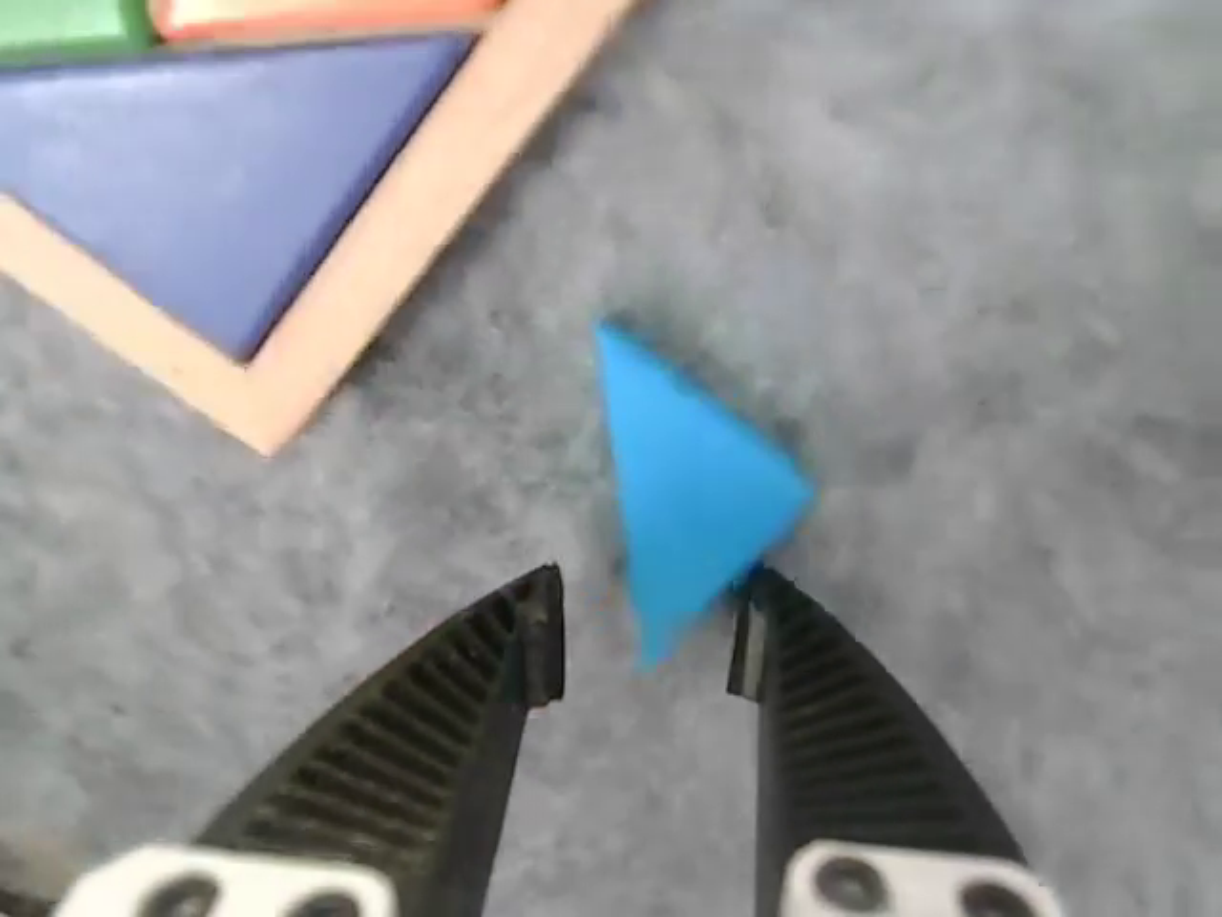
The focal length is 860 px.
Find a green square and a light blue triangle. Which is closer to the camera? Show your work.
Green square: pixel (86, 37), depth: about 8.8 cm
Light blue triangle: pixel (711, 495), depth: about 10.9 cm
Depths: 8.8 < 10.9
Closer to the camera: green square
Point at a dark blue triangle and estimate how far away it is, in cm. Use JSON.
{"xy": [205, 172], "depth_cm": 9.6}
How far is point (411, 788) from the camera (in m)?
0.083
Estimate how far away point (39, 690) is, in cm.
14.5
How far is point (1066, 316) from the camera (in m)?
0.105
